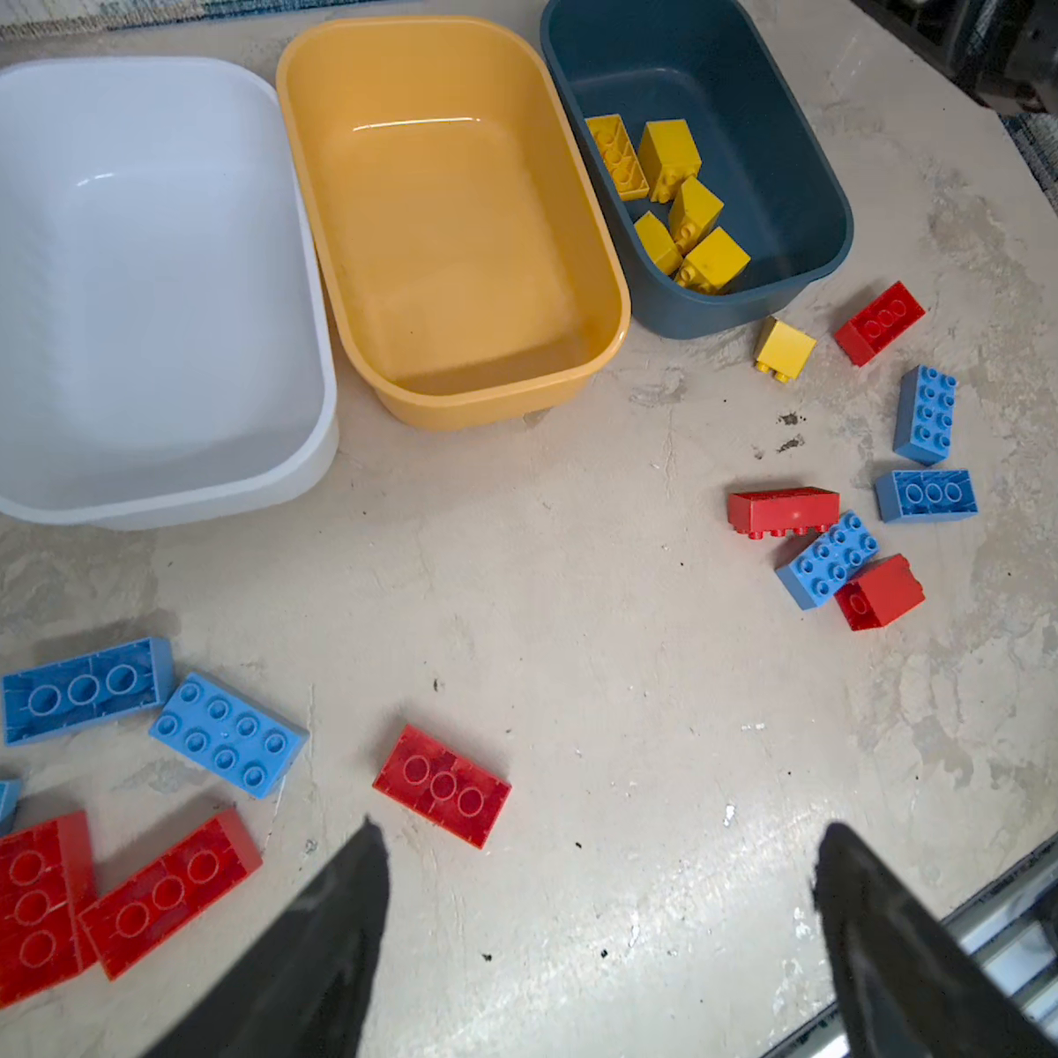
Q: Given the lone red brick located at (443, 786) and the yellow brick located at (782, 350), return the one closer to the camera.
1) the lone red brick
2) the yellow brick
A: 1
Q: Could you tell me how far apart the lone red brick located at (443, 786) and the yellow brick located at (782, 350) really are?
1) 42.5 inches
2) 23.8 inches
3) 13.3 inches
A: 3
